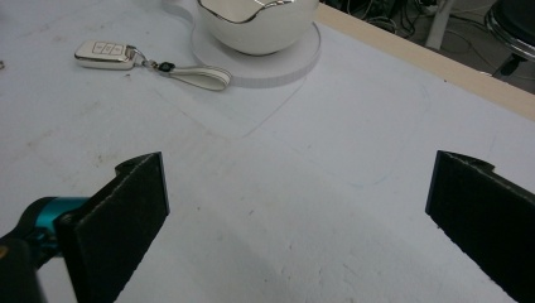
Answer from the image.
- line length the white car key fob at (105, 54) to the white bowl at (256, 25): 18.4 centimetres
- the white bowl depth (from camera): 26.4 centimetres
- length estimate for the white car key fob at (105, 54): 6.5 centimetres
